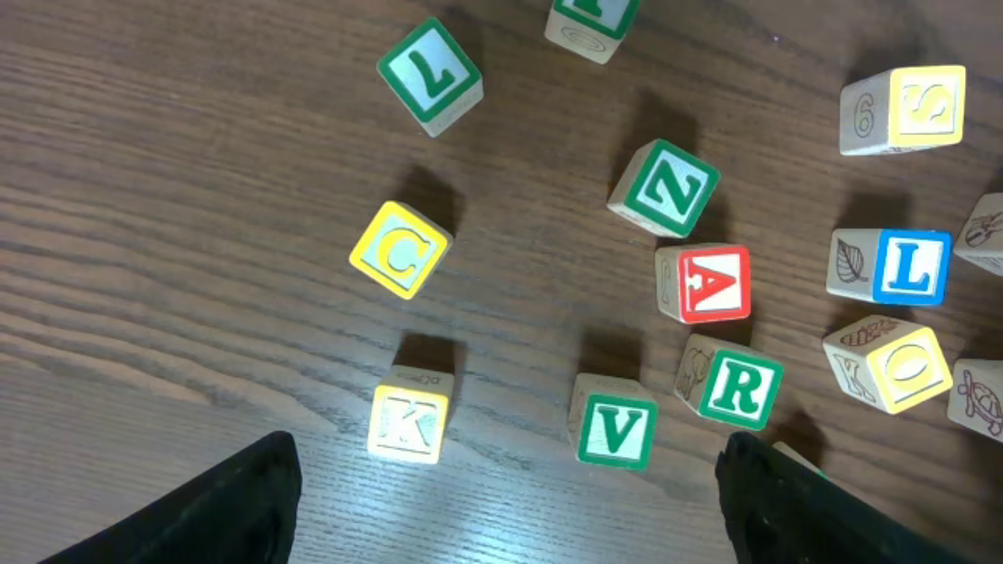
### Looking from the camera, should the label 'the yellow-faced cube at (401,248) is on the left of the light-wood cube at (883,351)' be rejected?
[a] yes
[b] no
[b] no

### If you number the objects in this photo along a horizontal line so that the light-wood cube at (883,351) gets a larger number than the yellow-faced cube at (401,248), do you start counting from the right or left?
[a] right
[b] left
[b] left

### Sorting by position in the frame with the lowest in the image listed first, which of the light-wood cube at (883,351) or the yellow-faced cube at (401,248) comes first?
[a] the light-wood cube
[b] the yellow-faced cube
[a] the light-wood cube

